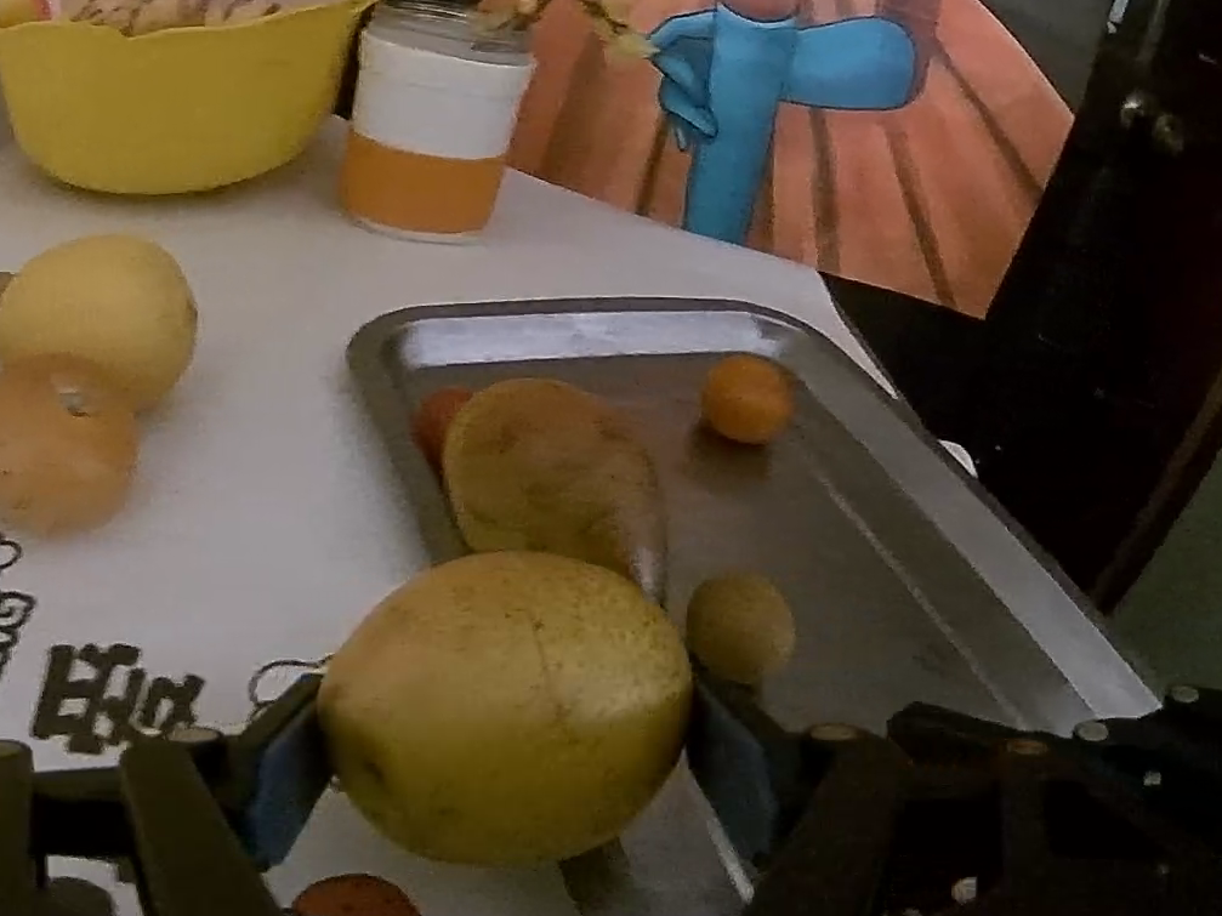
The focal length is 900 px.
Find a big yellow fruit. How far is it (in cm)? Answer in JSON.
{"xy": [506, 709], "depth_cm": 11.4}
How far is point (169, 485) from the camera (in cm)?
24.0
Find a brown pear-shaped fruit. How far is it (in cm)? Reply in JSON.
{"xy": [555, 484], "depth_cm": 20.9}
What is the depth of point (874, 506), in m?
0.30
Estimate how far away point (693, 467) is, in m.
0.30
